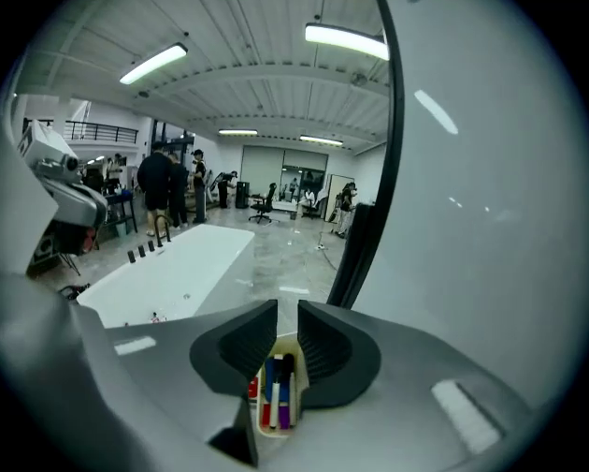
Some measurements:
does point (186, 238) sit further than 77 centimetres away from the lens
yep
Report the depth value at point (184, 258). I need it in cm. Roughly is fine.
95 centimetres
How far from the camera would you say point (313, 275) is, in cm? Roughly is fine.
204 centimetres
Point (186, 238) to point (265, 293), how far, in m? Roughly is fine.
1.05 metres
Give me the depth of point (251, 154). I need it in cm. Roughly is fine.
454 centimetres
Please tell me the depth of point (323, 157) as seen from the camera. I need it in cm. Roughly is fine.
457 centimetres
